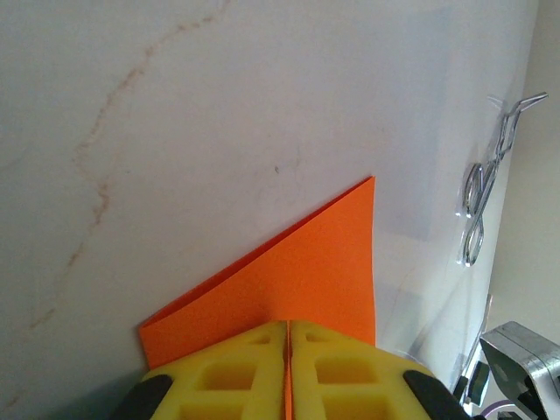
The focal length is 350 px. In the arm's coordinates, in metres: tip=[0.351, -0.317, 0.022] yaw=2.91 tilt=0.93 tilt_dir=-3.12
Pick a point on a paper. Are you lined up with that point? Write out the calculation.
Paper: pixel (302, 267)
Going straight down, the gripper lands at: (268, 329)
Offset right in the image ≈ 0.015 m
Offset up in the image ≈ 0.014 m
Image right, in the arm's axes = (cos(yaw), sin(yaw)) = (cos(2.91), sin(2.91)) = (-0.973, 0.230)
Image up, in the arm's axes = (-sin(yaw), cos(yaw)) = (-0.230, -0.973)
Move = offset right * image right + offset up * image up = 0.015 * (-0.973, 0.230) + 0.014 * (-0.230, -0.973) = (-0.018, -0.010) m
Goal = tip + move = (0.351, -0.317) + (-0.018, -0.010) = (0.333, -0.327) m
Length of the move = sqrt((-0.018)^2 + (-0.010)^2) = 0.021 m
Lined up (within 0.02 m)? 0.021 >= 0.02, so no
